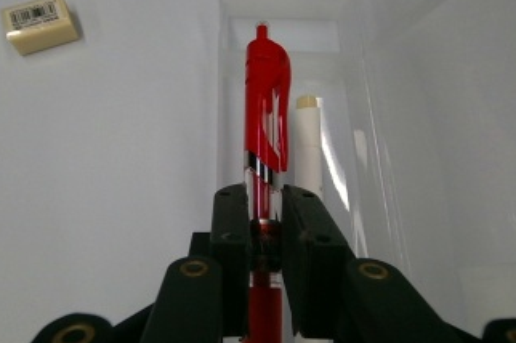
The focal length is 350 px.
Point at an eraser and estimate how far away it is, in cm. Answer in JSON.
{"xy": [37, 21], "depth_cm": 17.8}
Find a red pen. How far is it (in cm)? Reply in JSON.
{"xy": [268, 63], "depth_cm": 10.5}
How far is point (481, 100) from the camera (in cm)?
18.8
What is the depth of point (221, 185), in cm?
16.7
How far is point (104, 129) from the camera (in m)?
0.175
